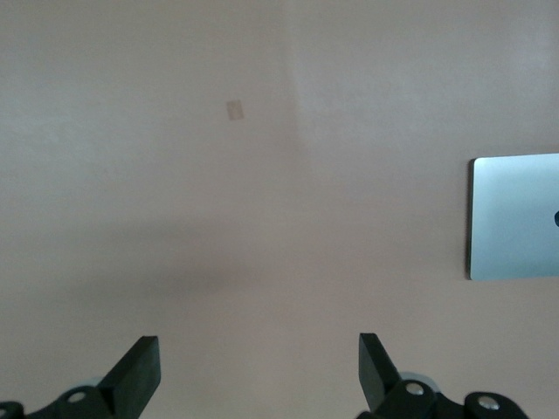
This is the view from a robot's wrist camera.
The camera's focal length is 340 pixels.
1. Ranking the spot at (482, 217) and the spot at (154, 385) by distance from the camera, which comes out farther?
The spot at (482, 217).
2. Okay, the spot at (324, 295) versus the spot at (405, 383): which one's closer to the camera?
The spot at (405, 383).
3. What's the distance from my viewpoint to the spot at (230, 174)? Spell it out.
Fifty-five centimetres.
4. Estimate how far from the lens the spot at (481, 120) is. Spell it out.
Fifty-four centimetres.
5. Find the depth of the spot at (516, 308). Spell it out.
Fifty-nine centimetres.
